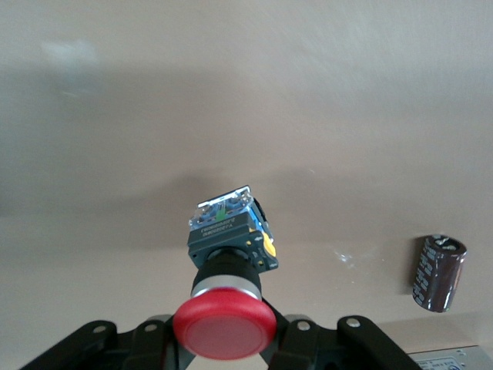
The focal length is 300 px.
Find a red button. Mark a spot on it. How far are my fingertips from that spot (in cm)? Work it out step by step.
Where the fingertips would meet: pixel (230, 301), depth ≈ 16.4 cm
Red button: pixel (223, 324), depth ≈ 10.3 cm
Forward = object depth − fingertip depth = 10.3 − 16.4 = -6.1 cm
Right of the fingertips ≈ 0.2 cm
Down from the fingertips ≈ -1.5 cm
Straight-line distance = √(forward² + right² + down²) = √((-6.1)² + 0.2² + (-1.5)²) = 6.3 cm
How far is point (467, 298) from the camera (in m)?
0.288
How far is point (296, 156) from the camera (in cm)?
21.9
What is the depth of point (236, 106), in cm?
20.2
